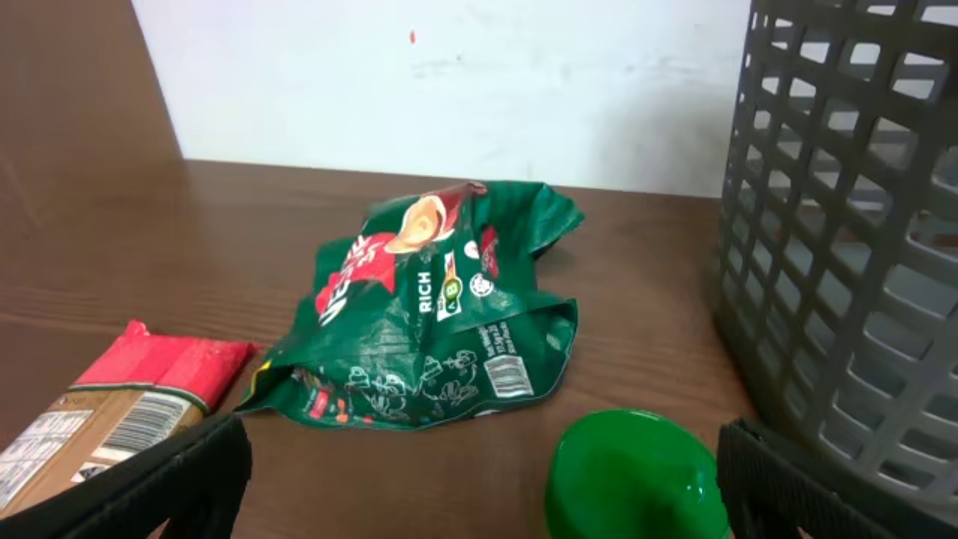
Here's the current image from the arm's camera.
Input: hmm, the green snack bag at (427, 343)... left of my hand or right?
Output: Left.
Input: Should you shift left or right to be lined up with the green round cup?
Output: Right.
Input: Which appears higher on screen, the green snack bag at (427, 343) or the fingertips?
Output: The green snack bag at (427, 343).
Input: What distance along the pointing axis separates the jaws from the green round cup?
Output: 5.5 cm.
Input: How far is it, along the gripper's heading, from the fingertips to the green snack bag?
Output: 15.6 cm.
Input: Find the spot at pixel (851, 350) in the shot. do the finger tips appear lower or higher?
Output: Lower.
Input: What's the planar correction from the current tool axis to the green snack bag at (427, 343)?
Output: Left: 3.0 cm, down: 8.4 cm.
